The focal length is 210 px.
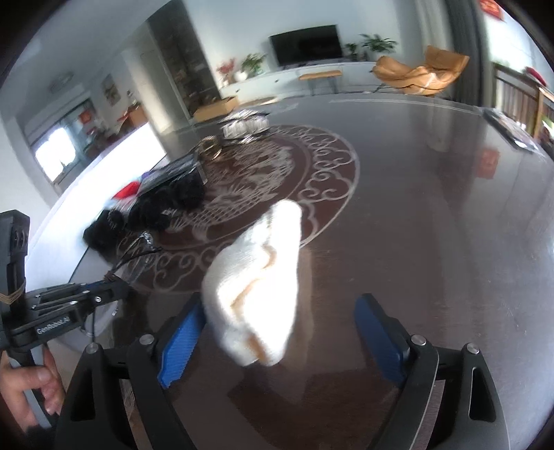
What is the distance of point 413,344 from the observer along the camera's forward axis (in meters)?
0.06

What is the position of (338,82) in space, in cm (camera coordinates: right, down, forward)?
(72.3, -173.3, 209.0)

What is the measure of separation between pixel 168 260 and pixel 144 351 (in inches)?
5.94

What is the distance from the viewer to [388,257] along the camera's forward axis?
135 millimetres

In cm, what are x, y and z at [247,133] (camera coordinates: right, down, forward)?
(-4.8, -14.8, 32.2)

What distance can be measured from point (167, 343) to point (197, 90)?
3691mm

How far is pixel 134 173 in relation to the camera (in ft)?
1.28

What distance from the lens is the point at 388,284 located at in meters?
0.12

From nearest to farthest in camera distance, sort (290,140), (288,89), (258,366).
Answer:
(258,366) → (290,140) → (288,89)

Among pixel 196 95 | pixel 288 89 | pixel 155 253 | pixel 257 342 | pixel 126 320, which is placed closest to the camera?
pixel 257 342

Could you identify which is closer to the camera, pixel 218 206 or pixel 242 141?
pixel 218 206

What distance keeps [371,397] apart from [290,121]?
1.332ft

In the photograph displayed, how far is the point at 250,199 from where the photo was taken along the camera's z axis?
0.22 meters

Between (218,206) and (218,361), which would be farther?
(218,206)

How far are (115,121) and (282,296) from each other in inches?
202.03

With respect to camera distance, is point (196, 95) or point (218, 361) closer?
point (218, 361)

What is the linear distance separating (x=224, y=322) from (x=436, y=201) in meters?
0.19

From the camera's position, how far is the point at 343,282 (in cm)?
13.4

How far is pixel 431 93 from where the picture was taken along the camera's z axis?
44.77 inches

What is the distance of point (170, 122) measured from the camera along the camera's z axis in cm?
357.5

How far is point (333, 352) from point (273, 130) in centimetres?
34.6

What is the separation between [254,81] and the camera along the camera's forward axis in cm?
242.9

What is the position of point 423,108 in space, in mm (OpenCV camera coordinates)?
(290, -240, 308)
